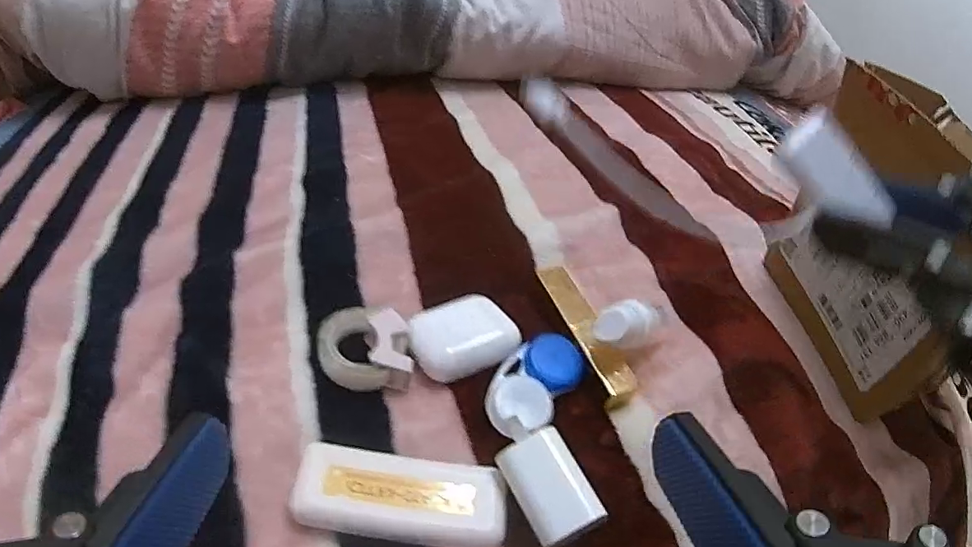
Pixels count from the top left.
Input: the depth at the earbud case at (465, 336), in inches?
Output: around 9.7 in
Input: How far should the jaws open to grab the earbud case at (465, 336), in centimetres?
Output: around 5.4 cm
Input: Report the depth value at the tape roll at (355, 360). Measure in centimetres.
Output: around 24.2 cm
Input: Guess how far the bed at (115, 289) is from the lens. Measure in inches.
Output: around 10.1 in
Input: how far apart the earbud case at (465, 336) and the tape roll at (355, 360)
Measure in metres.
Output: around 0.055 m
